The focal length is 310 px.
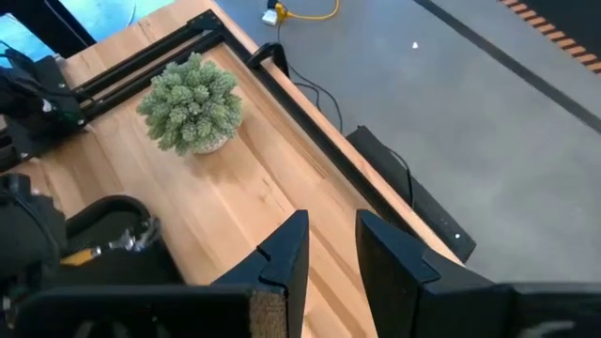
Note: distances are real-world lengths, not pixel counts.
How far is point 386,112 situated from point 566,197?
853mm

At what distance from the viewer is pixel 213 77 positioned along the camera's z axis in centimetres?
45.0

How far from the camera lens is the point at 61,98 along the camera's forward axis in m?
0.55

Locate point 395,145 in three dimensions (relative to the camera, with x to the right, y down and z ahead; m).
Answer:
(0.425, -0.117, 1.451)

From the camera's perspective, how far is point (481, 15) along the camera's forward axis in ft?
5.66

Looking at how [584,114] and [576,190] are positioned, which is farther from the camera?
[584,114]

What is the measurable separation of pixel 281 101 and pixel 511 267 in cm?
118.4

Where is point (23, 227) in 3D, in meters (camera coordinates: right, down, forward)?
(-0.259, 0.053, 0.277)

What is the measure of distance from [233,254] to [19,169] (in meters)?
0.44

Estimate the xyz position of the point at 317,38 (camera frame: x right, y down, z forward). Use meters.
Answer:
(0.066, -0.750, 1.747)

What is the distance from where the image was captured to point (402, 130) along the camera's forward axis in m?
1.48

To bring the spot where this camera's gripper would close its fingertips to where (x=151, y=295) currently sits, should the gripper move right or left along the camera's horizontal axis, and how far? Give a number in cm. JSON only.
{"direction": "left", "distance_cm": 2.8}

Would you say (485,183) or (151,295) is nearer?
(151,295)

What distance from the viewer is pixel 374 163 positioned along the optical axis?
0.90 meters

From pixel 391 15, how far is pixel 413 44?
0.826ft

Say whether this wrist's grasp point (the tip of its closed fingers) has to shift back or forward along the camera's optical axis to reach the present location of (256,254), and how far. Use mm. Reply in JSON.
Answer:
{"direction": "back", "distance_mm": 39}

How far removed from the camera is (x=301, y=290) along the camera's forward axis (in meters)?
0.08

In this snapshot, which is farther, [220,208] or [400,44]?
[400,44]

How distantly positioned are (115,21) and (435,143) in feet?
6.79

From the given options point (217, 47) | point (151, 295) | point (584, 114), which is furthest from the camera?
point (584, 114)

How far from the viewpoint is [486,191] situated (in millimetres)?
1330

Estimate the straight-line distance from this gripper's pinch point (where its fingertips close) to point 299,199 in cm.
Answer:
38.3

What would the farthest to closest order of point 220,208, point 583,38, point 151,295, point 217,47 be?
point 583,38 > point 217,47 > point 220,208 > point 151,295

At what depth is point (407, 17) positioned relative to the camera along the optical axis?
176.4 centimetres

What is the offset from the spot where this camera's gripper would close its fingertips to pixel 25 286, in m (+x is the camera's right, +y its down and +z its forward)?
(-0.285, 0.096, 0.187)

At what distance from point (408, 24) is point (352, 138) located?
46.12 inches

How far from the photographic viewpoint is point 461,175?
136.8cm
